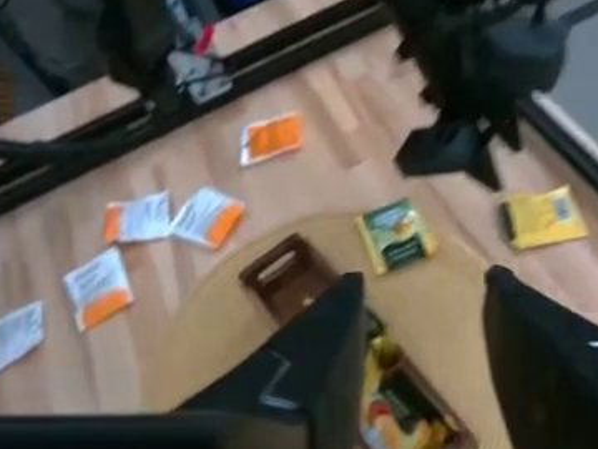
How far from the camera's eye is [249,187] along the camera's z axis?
2.168 feet

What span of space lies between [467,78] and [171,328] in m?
0.389

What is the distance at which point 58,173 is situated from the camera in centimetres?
75.7

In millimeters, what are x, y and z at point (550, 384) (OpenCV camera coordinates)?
(34, 22, 70)

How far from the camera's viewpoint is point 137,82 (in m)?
0.689

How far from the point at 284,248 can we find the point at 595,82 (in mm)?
1541

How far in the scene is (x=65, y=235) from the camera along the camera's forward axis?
2.326ft

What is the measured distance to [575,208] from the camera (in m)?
0.510

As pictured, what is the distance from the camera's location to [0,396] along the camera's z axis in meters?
0.607

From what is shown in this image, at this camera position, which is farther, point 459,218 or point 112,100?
point 112,100

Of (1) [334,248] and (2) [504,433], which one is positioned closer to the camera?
(2) [504,433]

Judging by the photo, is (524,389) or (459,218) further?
(459,218)

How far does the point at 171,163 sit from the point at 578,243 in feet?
1.635

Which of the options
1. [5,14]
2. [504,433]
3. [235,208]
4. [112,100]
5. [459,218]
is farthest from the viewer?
[5,14]

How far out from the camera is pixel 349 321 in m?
0.083

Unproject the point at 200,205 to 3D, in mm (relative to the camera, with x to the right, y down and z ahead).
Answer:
(-113, -23, 665)

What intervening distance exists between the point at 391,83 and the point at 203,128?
25.6 cm

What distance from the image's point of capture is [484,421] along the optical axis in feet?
1.433

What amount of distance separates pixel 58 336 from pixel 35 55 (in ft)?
4.644

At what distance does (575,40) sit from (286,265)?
1.679m

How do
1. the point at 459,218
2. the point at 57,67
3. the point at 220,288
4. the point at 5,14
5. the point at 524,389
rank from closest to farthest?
the point at 524,389
the point at 459,218
the point at 220,288
the point at 5,14
the point at 57,67

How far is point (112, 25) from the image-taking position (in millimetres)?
613

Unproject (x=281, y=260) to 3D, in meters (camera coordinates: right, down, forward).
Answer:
(-0.015, 0.034, 0.536)
